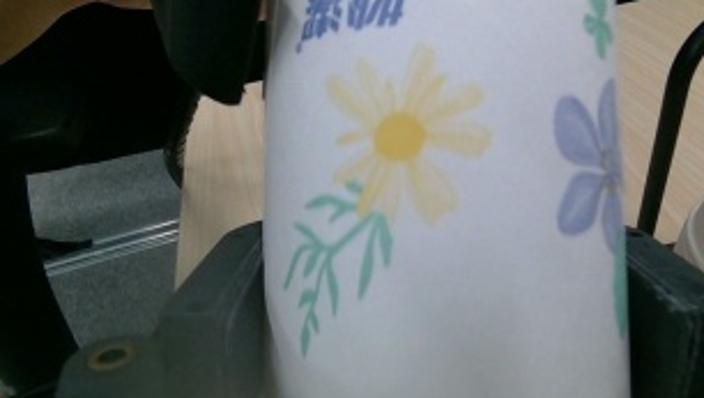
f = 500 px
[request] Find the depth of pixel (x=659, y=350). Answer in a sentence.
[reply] Its depth is about 6.1 cm.
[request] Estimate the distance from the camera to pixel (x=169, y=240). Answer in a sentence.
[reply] I'd estimate 139.4 cm.
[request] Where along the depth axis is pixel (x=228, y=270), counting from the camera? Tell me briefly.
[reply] About 7.1 cm.
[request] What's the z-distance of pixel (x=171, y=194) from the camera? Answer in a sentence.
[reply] The camera is 156.1 cm from pixel (x=171, y=194).
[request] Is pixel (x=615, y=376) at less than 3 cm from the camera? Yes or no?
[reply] No
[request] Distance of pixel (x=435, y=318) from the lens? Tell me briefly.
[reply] Looks like 5.2 cm.
